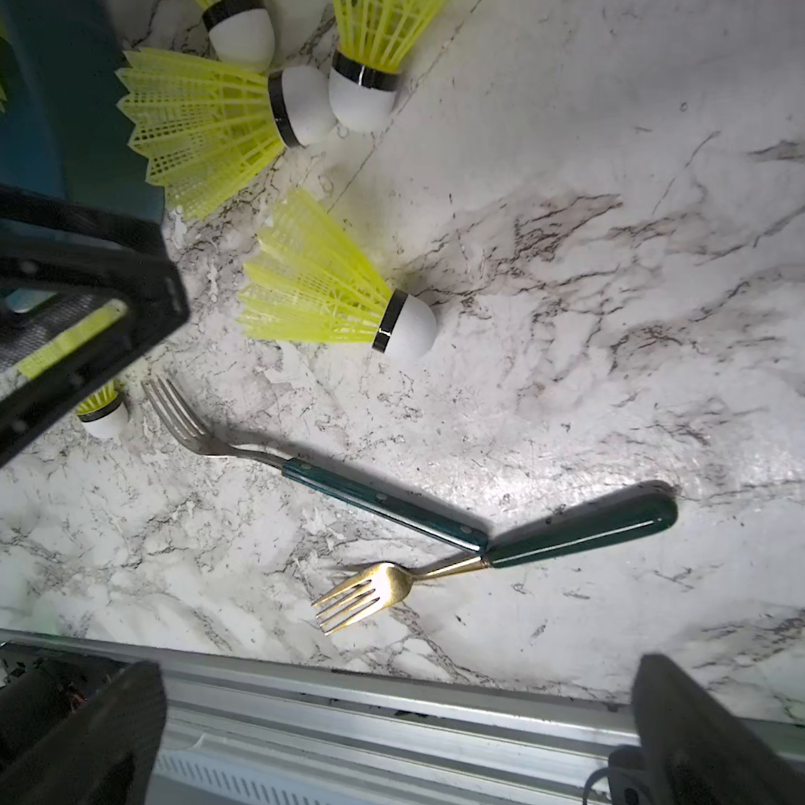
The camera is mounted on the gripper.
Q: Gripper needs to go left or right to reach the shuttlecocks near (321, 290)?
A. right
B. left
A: B
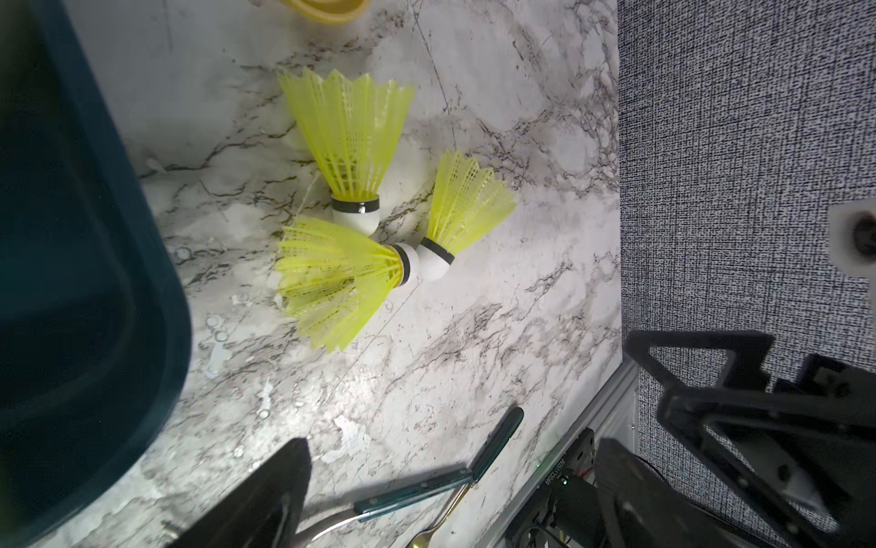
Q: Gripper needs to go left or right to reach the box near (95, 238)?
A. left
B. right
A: A
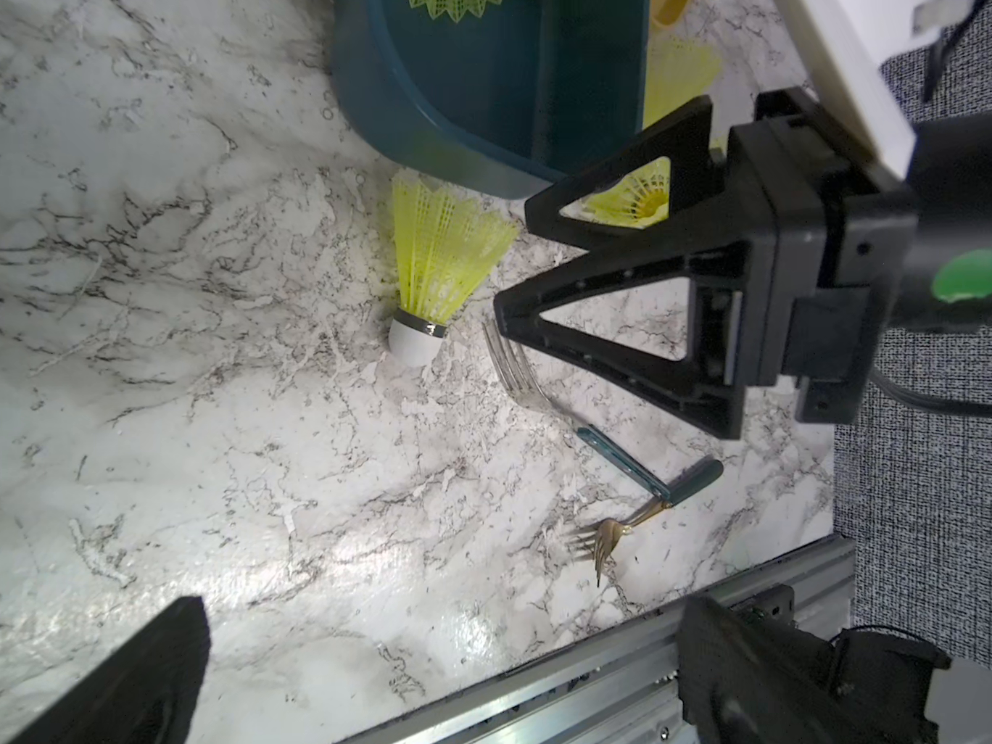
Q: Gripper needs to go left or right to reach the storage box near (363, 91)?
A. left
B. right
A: A
